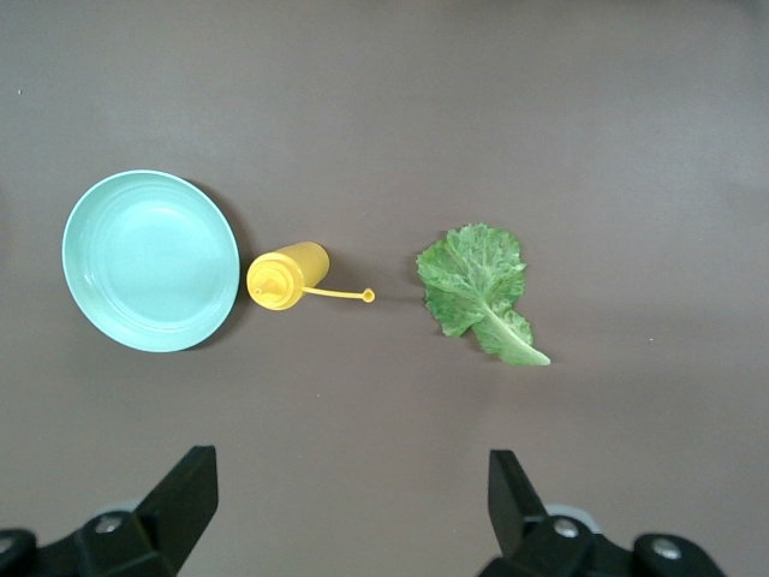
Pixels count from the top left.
> If a robot asked for the rightmost of the green lettuce leaf and the yellow squeeze bottle at [286, 273] picked the green lettuce leaf, did it make a mistake?
No.
> Is it wrong to say the green lettuce leaf isn't to the right of the yellow squeeze bottle at [286, 273]?
Yes.
